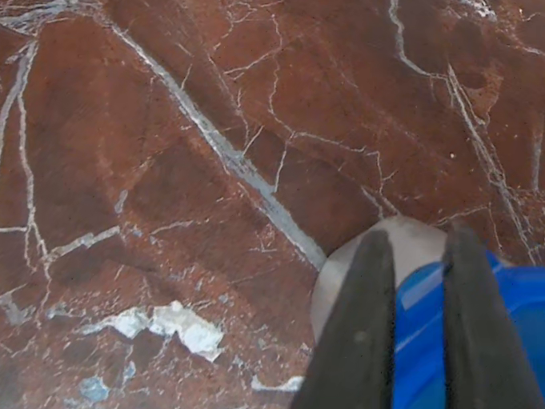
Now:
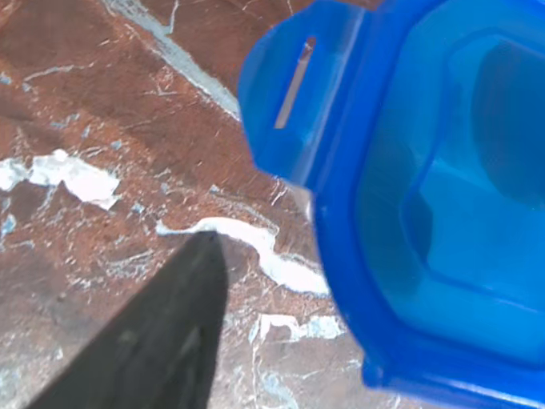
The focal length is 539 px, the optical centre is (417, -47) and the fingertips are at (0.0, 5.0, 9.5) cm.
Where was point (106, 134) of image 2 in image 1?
[215, 288]
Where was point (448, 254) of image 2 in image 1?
out of view
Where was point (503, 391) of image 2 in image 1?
out of view
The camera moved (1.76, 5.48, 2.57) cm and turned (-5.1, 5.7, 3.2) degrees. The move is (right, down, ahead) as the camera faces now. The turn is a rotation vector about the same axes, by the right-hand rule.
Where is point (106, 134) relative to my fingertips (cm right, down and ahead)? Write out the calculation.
Match in image 1: (215, 288)
Lens distortion: small, but non-square pixels can throw off triangulation
Depth ≈ 21.1 cm
Right of the camera ≈ -12.2 cm
Down from the camera ≈ 6.7 cm
From the fingertips = (right, down, depth) - fingertips = (-12.2, 6.7, 21.1) - (0.0, 5.0, 9.5) = (-12.2, 1.7, 11.6) cm
Between the fingers? no
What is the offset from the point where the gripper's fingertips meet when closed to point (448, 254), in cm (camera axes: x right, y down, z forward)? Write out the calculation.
Match in image 1: out of view, so can't triangulate
Depth ≈ 11.2 cm
Right of the camera ≈ 0.7 cm
Down from the camera ≈ 5.9 cm
From the fingertips = (right, down, depth) - fingertips = (0.7, 5.9, 11.2) - (0.0, 5.0, 9.5) = (0.7, 0.9, 1.7) cm
Between the fingers? maybe
